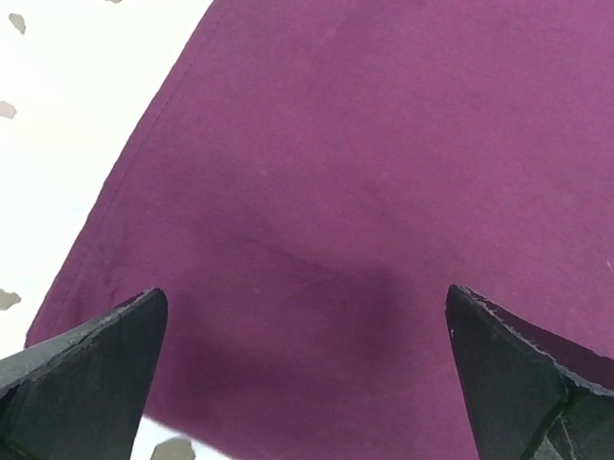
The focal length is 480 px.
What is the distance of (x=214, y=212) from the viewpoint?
19.0 centimetres

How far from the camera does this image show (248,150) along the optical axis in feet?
0.628

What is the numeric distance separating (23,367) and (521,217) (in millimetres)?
176

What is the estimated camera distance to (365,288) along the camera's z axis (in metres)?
0.190

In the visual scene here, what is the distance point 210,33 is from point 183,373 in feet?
0.444

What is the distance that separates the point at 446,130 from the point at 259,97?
0.254ft

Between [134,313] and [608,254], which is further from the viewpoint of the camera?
[608,254]

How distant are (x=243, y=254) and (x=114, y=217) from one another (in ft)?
0.171

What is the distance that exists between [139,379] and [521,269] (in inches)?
5.81

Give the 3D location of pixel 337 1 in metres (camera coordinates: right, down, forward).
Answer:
(0.013, -0.095, 0.195)

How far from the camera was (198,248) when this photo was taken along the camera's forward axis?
190mm

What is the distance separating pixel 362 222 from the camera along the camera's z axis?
0.191 metres

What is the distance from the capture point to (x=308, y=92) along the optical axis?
0.193 m

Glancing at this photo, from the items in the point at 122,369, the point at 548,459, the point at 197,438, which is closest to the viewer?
the point at 548,459

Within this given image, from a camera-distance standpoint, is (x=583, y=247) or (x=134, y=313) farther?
(x=583, y=247)

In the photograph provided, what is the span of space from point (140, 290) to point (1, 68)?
10.4cm

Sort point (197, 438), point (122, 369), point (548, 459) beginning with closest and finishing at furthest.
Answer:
point (548, 459), point (122, 369), point (197, 438)

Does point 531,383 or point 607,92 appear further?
point 607,92

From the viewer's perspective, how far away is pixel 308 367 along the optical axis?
0.188 metres

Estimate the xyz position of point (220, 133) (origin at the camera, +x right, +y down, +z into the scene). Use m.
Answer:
(-0.034, -0.039, 0.192)

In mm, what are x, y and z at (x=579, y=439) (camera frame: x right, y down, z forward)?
(42, 33, 72)

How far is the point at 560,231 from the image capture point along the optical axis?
0.192 metres

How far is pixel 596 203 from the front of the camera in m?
0.193
